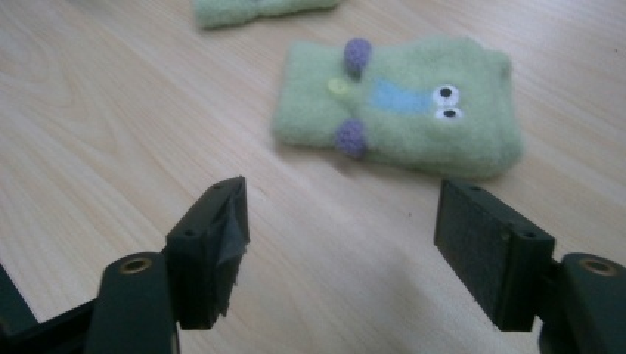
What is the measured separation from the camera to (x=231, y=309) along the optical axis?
0.400 ft

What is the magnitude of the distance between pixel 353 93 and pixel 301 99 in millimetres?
24

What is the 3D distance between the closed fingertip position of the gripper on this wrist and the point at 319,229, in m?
0.029

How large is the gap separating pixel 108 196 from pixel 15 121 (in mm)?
81

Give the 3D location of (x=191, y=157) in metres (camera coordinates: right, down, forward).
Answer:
(-0.059, -0.010, 0.156)

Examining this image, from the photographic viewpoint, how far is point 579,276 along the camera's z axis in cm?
5.9

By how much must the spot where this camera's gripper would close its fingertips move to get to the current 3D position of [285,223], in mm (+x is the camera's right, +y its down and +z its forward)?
(-20, 13, 25)

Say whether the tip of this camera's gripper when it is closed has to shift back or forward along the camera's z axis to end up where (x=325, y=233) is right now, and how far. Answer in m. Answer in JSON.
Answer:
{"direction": "forward", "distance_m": 0.022}

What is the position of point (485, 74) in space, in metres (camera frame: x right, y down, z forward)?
(0.077, -0.045, 0.142)

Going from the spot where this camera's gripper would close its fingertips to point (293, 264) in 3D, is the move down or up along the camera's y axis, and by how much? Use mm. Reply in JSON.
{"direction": "down", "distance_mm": 29}

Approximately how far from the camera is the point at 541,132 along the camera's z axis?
0.507 feet

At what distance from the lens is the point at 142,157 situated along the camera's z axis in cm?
15.8

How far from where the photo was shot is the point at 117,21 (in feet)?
0.685

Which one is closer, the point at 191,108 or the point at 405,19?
the point at 191,108

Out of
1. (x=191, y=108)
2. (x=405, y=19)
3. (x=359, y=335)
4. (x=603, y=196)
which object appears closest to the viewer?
(x=359, y=335)

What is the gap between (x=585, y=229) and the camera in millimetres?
131

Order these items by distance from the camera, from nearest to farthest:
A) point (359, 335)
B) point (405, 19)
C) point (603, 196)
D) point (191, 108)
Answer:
point (359, 335), point (603, 196), point (191, 108), point (405, 19)

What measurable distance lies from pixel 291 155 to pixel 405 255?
0.068 meters

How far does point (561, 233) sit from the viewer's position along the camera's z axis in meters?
0.130

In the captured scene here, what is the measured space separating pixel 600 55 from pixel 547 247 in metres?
0.177

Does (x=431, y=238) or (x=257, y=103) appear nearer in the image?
(x=431, y=238)

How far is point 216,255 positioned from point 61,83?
0.182 metres

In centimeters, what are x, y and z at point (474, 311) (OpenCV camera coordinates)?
(6.0, 5.0, 11.8)

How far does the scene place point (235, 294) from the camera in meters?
0.124

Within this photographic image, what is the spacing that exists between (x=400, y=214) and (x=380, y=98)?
0.052 m

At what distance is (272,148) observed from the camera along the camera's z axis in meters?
0.156

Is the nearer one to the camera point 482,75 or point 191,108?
point 482,75
